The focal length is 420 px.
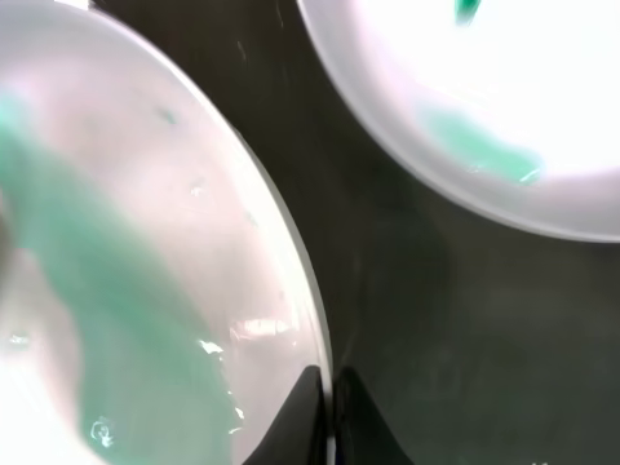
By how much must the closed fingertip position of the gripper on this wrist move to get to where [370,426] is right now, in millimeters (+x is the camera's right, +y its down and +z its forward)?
(5, -4, -30)

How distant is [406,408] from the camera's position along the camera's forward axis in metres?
0.15

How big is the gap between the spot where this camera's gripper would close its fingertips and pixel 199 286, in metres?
0.04

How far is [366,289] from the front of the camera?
145 mm

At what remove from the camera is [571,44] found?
120mm

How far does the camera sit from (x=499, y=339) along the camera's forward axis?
0.459ft

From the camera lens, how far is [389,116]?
12.6cm

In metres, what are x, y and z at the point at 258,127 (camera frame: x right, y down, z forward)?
(-0.017, -0.036, 0.144)

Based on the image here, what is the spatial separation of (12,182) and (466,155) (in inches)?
5.74

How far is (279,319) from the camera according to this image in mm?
106

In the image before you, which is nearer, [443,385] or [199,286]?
[199,286]

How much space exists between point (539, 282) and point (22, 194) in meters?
0.17

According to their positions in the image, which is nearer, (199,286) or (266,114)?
(199,286)

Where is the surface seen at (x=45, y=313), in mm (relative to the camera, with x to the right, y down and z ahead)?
(-86, 26, 140)

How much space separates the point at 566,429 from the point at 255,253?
12.4cm

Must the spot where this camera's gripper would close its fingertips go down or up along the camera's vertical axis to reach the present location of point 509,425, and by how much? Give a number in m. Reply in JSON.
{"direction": "down", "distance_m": 0.033}

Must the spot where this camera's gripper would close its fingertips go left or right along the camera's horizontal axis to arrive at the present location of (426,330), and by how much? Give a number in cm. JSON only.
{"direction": "right", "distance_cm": 3.6}

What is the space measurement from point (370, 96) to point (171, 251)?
74 mm

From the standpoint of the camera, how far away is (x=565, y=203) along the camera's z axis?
12.2 centimetres

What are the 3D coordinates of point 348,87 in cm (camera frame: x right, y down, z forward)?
(1.1, -4.3, 12.4)

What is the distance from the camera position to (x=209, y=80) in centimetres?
14.5

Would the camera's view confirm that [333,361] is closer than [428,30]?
No

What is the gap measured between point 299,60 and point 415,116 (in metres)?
0.04

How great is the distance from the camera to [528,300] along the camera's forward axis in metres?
0.14

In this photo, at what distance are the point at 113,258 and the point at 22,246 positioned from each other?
37 mm
